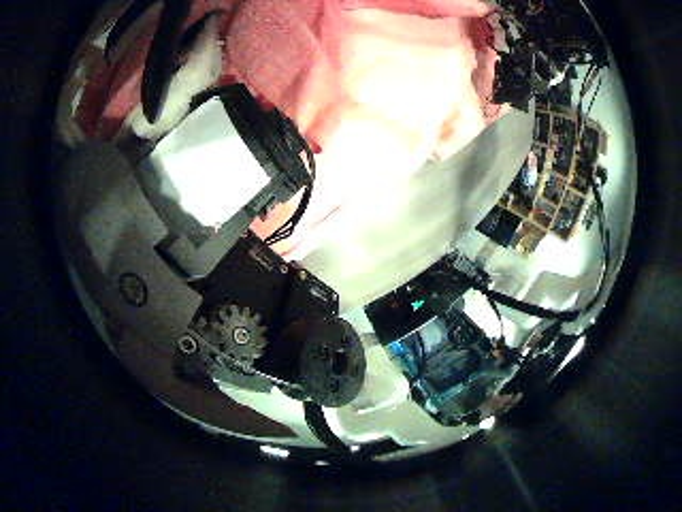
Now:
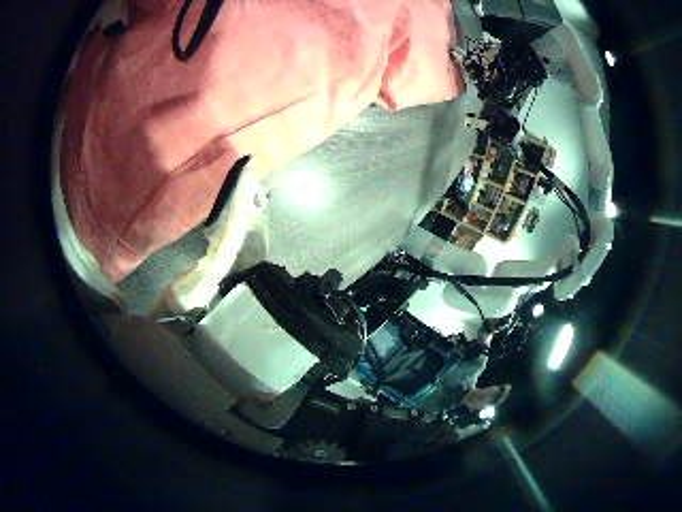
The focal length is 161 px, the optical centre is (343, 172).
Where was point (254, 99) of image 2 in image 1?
[349, 179]
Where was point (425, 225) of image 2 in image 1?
[486, 223]
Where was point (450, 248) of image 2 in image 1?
[503, 252]
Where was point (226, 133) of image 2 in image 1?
[335, 199]
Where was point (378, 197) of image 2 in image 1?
[432, 214]
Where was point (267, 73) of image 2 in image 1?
[354, 164]
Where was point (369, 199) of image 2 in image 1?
[425, 216]
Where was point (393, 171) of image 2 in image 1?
[444, 193]
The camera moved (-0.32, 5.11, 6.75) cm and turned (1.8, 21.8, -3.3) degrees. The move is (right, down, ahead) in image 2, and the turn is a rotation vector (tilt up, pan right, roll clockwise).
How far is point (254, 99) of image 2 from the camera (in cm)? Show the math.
In image 1: (349, 179)
Lens distortion: too large to triangulate
Depth by eye: about 7.8 cm
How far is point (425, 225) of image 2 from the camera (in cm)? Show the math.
In image 1: (486, 223)
Lens distortion: too large to triangulate
Depth by eye: about 205.7 cm
